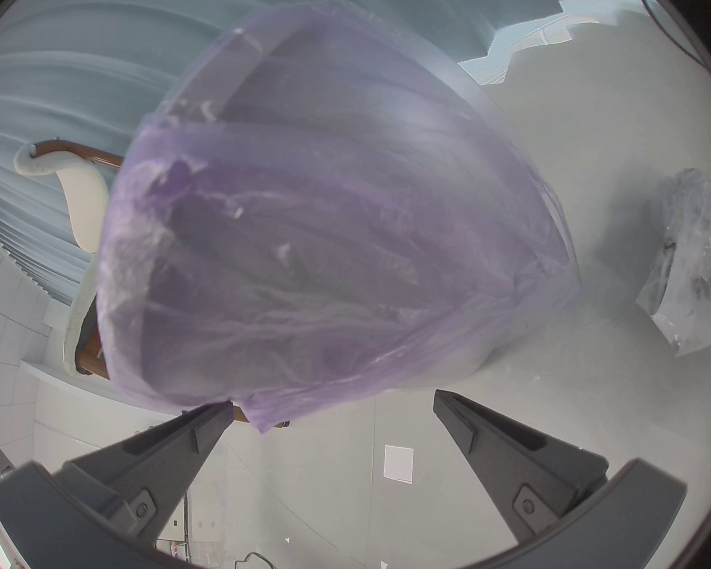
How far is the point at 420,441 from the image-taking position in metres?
0.205

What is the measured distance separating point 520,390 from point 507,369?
0.024 m

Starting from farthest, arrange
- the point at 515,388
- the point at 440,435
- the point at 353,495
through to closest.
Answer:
1. the point at 353,495
2. the point at 440,435
3. the point at 515,388

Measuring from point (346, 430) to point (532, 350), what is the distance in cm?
26.7

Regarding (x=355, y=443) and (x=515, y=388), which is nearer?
(x=515, y=388)

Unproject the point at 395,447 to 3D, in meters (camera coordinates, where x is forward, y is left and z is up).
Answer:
(0.222, -0.052, -0.195)

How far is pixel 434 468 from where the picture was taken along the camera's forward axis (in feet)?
0.589

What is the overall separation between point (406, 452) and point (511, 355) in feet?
0.517

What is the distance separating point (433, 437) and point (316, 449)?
0.739 feet

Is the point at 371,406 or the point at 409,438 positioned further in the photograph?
the point at 371,406

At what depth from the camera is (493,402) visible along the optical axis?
170 mm

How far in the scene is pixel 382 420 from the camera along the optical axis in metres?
0.251

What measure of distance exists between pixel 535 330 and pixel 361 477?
0.902ft

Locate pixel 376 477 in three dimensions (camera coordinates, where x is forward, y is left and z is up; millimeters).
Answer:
(218, -33, -244)

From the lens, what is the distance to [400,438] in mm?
223

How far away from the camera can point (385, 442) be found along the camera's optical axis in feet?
0.767

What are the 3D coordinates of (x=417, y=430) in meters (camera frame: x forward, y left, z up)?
(0.215, -0.073, -0.164)

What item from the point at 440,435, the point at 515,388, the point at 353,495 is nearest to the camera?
the point at 515,388

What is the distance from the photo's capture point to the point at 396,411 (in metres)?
0.244

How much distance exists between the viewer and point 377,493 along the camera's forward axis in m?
0.206

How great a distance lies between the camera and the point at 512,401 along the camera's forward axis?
0.516ft

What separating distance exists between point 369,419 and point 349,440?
5.3cm

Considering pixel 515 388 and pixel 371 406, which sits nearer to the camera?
pixel 515 388
